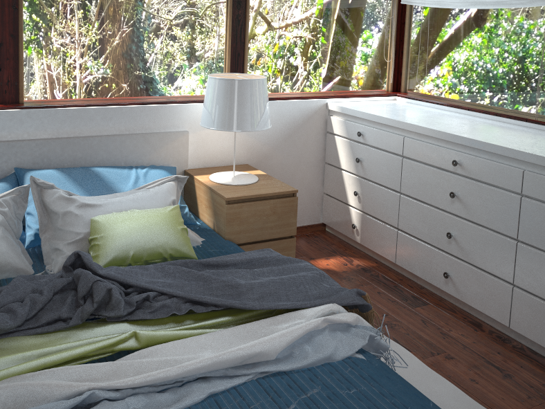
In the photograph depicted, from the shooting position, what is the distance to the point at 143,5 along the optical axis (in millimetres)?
3352

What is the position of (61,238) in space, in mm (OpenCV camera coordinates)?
(-949, 150, 2747)

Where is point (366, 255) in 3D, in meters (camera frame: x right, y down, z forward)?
(0.58, 0.30, 3.88)

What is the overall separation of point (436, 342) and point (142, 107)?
76.0 inches

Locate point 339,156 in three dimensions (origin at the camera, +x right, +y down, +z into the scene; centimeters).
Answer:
(44, -31, 396)

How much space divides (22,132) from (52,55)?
46cm

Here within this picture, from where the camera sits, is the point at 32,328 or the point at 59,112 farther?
the point at 59,112

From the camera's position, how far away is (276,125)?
12.7ft

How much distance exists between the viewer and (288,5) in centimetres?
381

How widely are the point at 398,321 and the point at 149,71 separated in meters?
1.92

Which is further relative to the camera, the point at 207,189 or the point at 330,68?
the point at 330,68

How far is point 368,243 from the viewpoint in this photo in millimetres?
3818

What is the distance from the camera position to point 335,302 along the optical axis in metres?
2.30

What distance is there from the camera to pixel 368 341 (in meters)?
2.27

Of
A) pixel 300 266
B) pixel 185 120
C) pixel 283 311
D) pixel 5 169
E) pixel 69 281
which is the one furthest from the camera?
pixel 185 120

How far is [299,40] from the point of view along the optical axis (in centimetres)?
393

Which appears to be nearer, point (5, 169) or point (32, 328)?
point (32, 328)

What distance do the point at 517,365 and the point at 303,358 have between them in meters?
1.18

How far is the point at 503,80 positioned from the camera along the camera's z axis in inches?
143

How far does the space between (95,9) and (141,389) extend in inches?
86.3

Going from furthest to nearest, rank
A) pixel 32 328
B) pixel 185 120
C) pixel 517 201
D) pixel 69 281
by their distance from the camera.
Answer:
pixel 185 120
pixel 517 201
pixel 69 281
pixel 32 328

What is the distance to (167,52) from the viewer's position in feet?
11.5

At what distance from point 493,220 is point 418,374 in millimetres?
809
